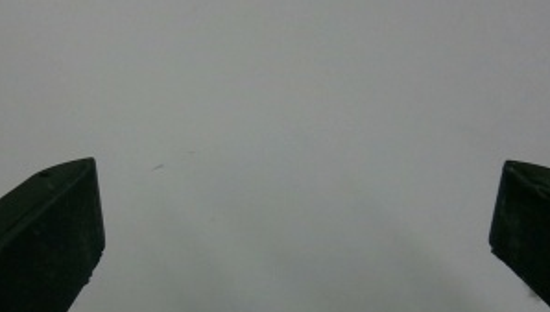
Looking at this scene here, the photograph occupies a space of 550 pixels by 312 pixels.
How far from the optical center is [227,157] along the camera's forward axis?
20.9 centimetres

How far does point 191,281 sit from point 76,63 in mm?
165

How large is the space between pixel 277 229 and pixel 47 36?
0.21 meters

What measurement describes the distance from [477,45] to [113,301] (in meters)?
0.28

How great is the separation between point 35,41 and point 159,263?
0.19 meters

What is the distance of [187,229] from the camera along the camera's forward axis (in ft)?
0.60

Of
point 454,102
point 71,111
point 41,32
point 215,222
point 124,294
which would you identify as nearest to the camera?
point 124,294

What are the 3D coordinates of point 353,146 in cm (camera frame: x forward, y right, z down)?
(22.0, 4.2, -0.5)

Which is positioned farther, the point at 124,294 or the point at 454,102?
the point at 454,102

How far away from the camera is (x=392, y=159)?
8.49 inches

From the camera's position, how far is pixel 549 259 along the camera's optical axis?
7.9cm

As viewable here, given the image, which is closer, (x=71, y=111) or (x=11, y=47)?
(x=71, y=111)

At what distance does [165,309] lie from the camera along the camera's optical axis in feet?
0.52

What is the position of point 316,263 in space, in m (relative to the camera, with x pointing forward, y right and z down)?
(0.176, 0.018, 0.046)

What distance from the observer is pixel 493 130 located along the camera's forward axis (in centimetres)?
23.4

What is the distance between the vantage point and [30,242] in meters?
0.06

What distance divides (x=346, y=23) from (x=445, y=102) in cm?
9.7

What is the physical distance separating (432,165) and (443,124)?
3.4cm

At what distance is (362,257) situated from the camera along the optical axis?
0.18 metres

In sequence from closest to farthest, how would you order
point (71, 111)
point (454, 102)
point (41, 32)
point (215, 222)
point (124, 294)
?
1. point (124, 294)
2. point (215, 222)
3. point (71, 111)
4. point (454, 102)
5. point (41, 32)

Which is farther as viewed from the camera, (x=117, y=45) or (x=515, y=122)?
(x=117, y=45)

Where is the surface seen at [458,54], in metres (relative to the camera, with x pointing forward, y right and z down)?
(0.279, 0.127, -0.070)

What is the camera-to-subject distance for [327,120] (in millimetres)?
230
